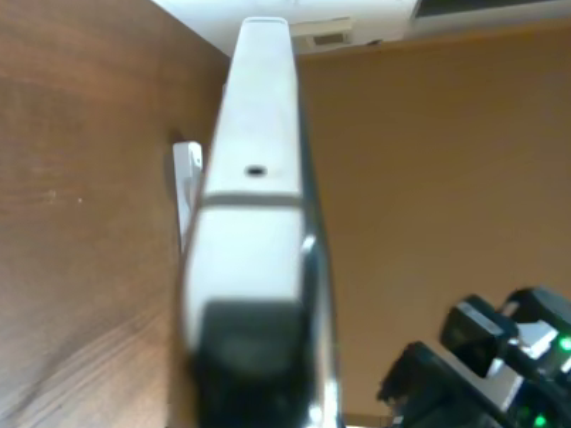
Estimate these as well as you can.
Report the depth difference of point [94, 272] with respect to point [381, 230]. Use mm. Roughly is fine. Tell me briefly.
Just about -543 mm.
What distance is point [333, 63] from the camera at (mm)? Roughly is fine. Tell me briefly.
Close to 1017 mm.
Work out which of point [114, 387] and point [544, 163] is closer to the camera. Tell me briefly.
Should be point [114, 387].
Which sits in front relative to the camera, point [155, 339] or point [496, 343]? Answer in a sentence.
I'd say point [496, 343].
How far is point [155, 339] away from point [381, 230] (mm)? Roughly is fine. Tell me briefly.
570 mm or so.
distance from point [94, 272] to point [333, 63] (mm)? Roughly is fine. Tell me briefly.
Best guess: 753 mm.
